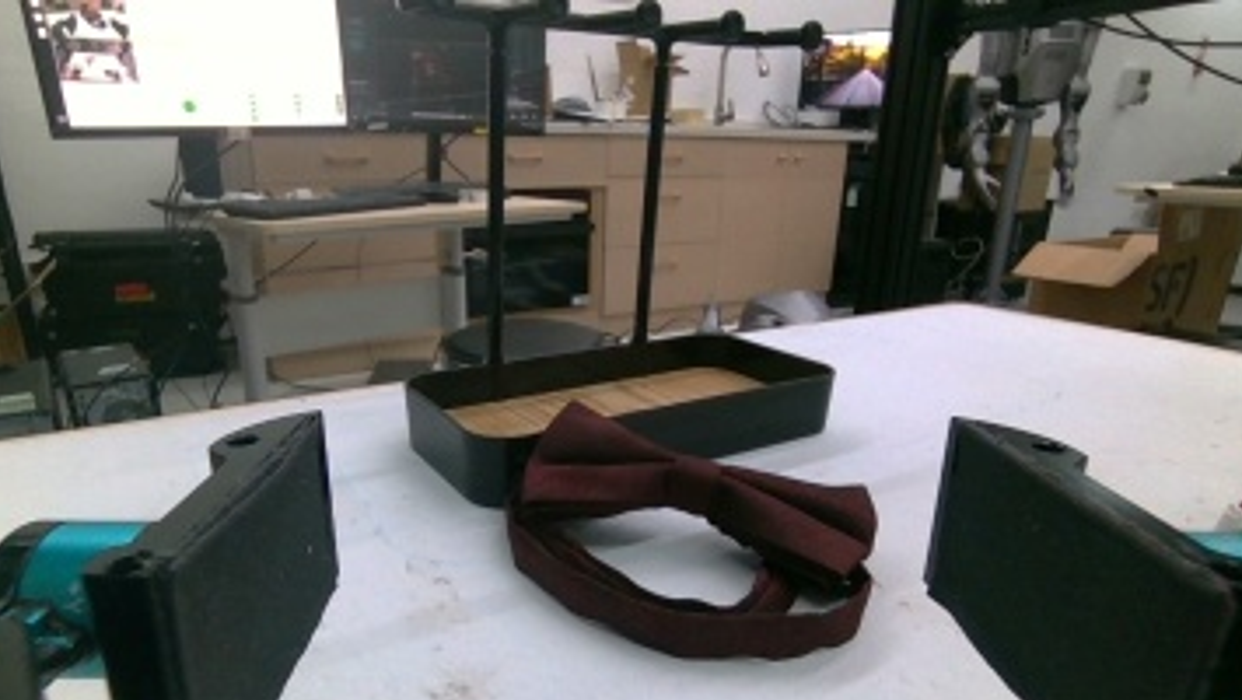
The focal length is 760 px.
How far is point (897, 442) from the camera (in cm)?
36.8
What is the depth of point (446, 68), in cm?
184.2
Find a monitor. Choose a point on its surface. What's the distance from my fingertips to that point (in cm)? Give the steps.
Where the fingertips would meet: at (621, 470), depth ≈ 11.4 cm
Monitor: at (166, 68), depth ≈ 143.7 cm
Ahead = object depth - fingertip depth = 143.7 - 11.4 = 132.3 cm
Right of the fingertips ≈ -75.5 cm
Down from the fingertips ≈ -67.8 cm
Distance = √(ahead² + right² + down²) = √(132.3² + (-75.5)² + (-67.8)²) = 166.7 cm
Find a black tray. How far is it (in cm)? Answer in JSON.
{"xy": [722, 421], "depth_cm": 34.0}
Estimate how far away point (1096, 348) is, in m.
0.543
